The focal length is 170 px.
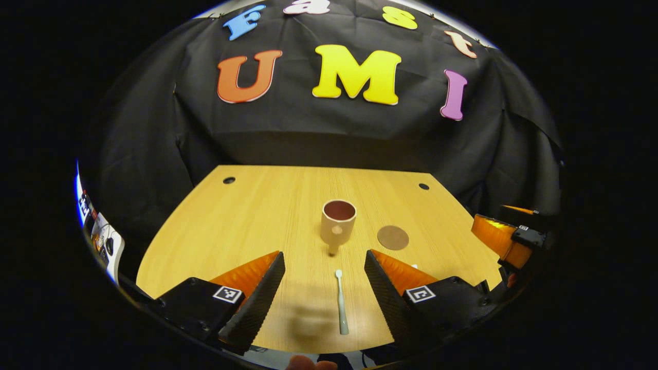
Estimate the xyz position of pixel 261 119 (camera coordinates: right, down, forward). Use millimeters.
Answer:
(-255, -304, 547)

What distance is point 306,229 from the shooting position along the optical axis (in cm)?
38.8

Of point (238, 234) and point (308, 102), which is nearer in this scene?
point (238, 234)

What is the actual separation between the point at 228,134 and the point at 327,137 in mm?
415

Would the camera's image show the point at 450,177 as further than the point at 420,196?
Yes

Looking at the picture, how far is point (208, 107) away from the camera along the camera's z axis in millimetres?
473

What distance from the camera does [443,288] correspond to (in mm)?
58

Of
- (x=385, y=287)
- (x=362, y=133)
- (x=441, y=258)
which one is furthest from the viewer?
(x=362, y=133)

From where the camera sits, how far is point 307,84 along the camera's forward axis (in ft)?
1.58

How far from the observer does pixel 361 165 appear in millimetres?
682

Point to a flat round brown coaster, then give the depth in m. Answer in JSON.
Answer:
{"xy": [393, 237], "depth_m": 0.371}

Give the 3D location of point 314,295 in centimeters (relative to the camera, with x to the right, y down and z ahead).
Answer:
(-2.4, 22.0, 24.0)

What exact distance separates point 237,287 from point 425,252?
399 millimetres

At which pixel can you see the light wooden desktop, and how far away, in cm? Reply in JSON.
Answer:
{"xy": [246, 221], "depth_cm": 38.5}

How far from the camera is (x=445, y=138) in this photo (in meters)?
0.59

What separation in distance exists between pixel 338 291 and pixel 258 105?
27.54 inches

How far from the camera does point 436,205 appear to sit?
0.49 m

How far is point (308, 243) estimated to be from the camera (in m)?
0.35

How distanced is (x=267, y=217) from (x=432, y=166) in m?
0.75

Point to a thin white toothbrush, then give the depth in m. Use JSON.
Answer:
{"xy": [341, 302], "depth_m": 0.228}
